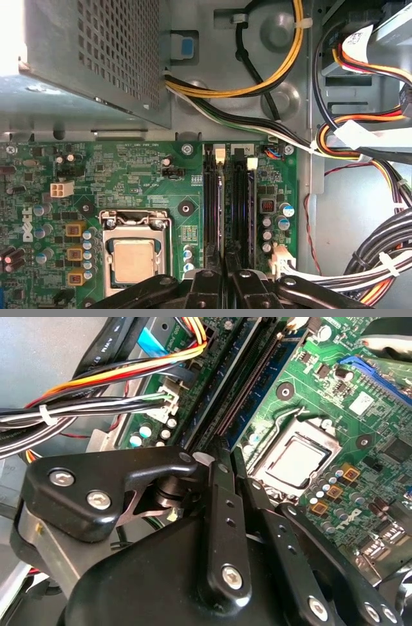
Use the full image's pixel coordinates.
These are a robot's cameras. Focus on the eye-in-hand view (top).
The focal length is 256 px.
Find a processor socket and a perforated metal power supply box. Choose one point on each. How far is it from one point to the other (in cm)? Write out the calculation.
Processor socket: pixel (134, 261), depth ≈ 18.4 cm
Perforated metal power supply box: pixel (97, 52), depth ≈ 7.3 cm
Difference in the image plane ≈ 10.7 cm
Depth difference = 18.4 − 7.3 = 11.1 cm
Distance = √(difference in the image plane² + depth difference²) = √(10.7² + 11.1²) = 15.4 cm
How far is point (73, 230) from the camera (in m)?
0.184
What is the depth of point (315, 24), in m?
0.181
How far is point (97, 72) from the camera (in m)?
0.073
